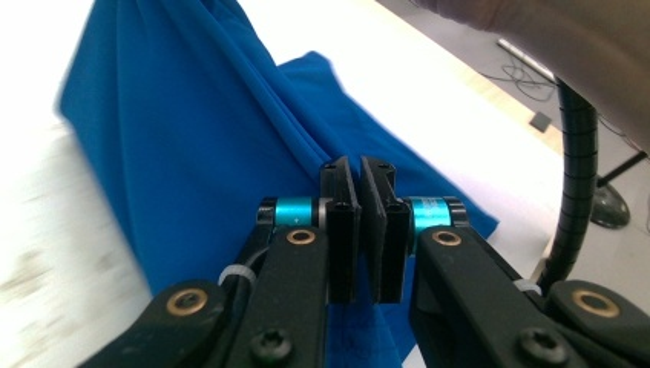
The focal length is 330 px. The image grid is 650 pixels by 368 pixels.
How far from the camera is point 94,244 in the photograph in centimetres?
16.3

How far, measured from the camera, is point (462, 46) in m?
2.176

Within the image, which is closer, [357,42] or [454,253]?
[454,253]

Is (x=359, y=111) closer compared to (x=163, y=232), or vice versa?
(x=163, y=232)

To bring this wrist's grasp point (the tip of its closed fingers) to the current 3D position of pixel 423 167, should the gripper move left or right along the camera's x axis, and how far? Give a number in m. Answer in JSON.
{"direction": "right", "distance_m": 0.068}

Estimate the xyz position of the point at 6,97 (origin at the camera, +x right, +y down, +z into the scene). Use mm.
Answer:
(-193, -53, 201)

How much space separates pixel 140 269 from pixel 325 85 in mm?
202

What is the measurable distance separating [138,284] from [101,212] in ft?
0.153

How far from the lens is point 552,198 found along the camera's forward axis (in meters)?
0.302

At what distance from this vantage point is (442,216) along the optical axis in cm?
8.8

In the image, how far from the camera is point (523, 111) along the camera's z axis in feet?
1.349

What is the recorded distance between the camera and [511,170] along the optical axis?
1.014 ft

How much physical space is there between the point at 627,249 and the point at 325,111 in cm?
181.8

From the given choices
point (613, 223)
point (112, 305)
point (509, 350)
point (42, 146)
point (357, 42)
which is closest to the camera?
point (509, 350)

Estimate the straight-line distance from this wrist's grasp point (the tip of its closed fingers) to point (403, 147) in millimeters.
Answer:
172

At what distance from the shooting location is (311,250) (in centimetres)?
7.0

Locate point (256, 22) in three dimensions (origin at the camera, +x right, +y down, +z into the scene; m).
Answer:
(-0.071, -0.167, 0.343)

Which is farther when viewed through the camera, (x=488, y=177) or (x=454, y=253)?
(x=488, y=177)

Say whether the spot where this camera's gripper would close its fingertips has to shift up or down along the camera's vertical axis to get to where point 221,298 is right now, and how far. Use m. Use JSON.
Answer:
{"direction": "down", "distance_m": 0.019}

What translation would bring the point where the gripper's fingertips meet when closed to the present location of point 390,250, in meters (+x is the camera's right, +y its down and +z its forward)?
(0.007, 0.015, -0.026)

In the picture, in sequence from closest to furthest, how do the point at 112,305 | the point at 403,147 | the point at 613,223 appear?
1. the point at 112,305
2. the point at 403,147
3. the point at 613,223

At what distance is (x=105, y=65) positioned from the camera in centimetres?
16.6

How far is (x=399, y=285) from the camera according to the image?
8.9 centimetres

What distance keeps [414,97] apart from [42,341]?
12.93 inches

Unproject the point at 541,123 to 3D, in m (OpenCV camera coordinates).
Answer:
(0.271, -0.076, 0.414)

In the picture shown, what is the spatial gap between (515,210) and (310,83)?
0.665 feet

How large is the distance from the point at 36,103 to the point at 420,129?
0.286m
